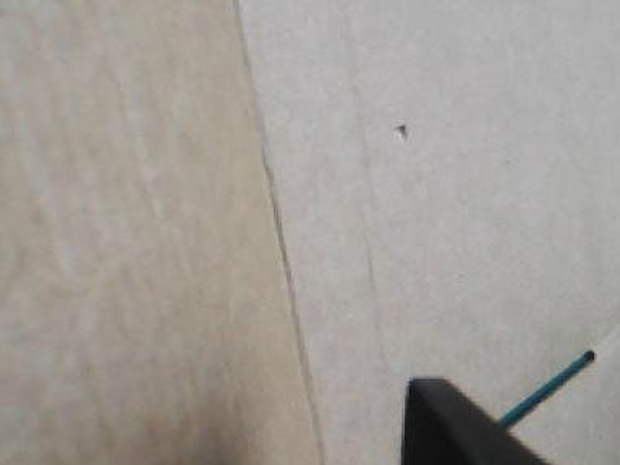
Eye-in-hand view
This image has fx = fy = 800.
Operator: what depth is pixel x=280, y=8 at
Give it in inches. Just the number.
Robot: 6.5
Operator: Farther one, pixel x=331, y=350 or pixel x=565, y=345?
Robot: pixel x=565, y=345
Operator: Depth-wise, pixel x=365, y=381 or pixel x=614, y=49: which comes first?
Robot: pixel x=365, y=381
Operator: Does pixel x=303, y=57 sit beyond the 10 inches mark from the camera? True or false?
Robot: False
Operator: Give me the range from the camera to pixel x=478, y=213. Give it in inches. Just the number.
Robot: 8.5
